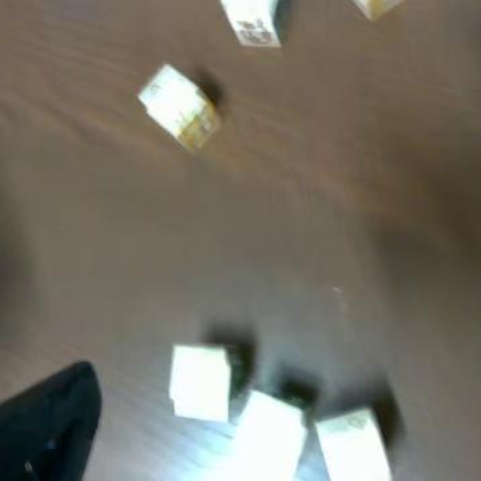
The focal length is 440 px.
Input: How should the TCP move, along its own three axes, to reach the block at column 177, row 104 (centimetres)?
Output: left 7.6 cm, up 3.5 cm, forward 20.8 cm
